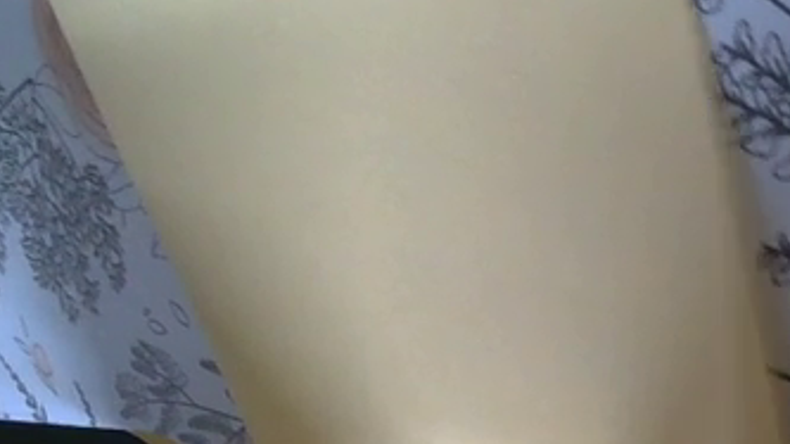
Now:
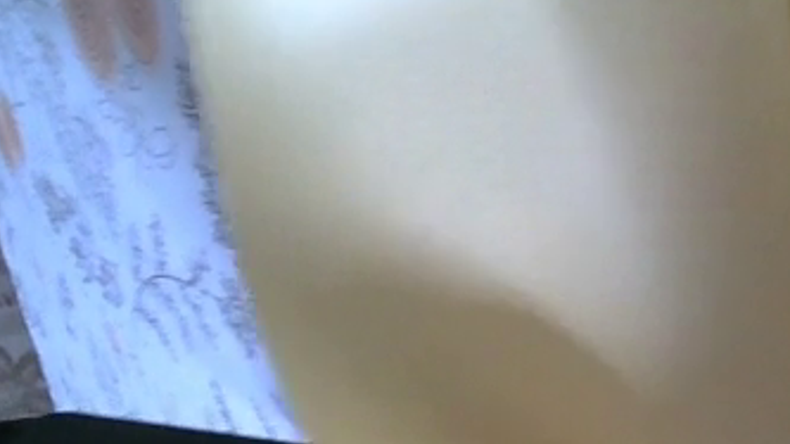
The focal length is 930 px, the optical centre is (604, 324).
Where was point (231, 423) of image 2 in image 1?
out of view
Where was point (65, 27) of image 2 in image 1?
out of view
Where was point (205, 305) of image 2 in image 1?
out of view
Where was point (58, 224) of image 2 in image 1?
out of view
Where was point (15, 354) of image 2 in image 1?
out of view
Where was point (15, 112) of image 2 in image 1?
out of view
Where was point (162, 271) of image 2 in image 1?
out of view
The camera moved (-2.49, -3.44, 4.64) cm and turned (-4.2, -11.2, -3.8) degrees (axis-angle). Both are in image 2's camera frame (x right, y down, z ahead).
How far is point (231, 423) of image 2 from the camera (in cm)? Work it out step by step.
Same point in image 1: out of view, so can't triangulate
Depth by eye ≈ 21.8 cm
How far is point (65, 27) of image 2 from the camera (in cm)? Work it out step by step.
Same point in image 1: out of view, so can't triangulate
Depth by eye ≈ 23.0 cm
